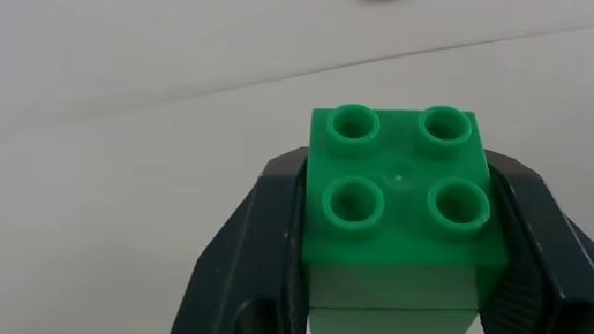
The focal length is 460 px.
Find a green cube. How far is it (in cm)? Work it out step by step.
Location: (406, 257)
Endpoints: (305, 221), (499, 223)
Size in pixels = sqrt((499 - 305)^2 + (223 - 221)^2) = 194 px
Actual size ≈ 3.1 cm
Depth = focal length * actual size / size in pixels = 460 * 3.1 / 194 = 7.4 cm
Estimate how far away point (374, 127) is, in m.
0.08
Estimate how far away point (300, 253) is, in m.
0.07
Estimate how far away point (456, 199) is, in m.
0.07
